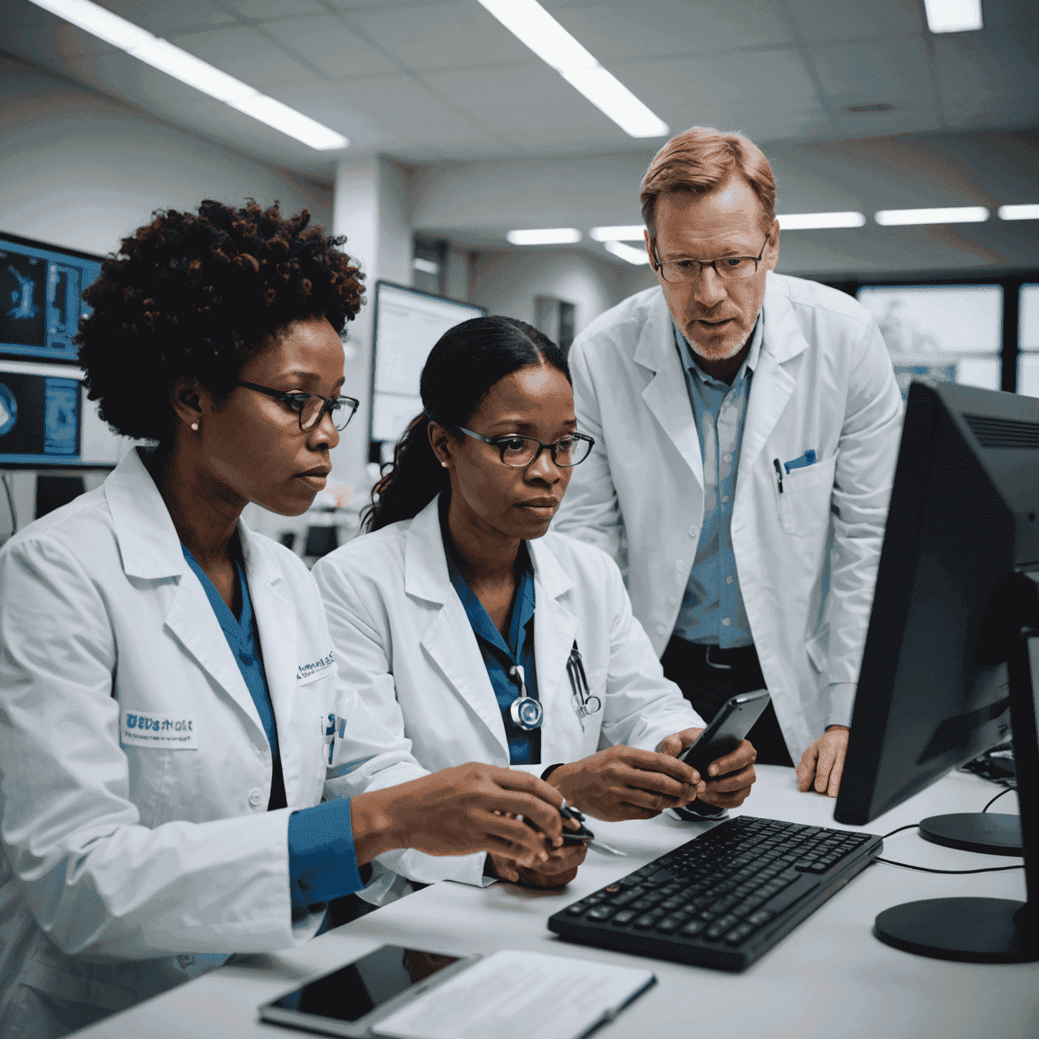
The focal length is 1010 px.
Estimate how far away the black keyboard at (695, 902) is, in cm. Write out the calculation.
Opposite edges: (549, 927), (881, 841)
Physical size ≈ 30.7 cm
Apparent size = √((881 - 549)² + (927 - 841)²) = 343 px
Depth = focal length × physical size / apparent size = 1010 × 30.7 / 343 = 90.4 cm
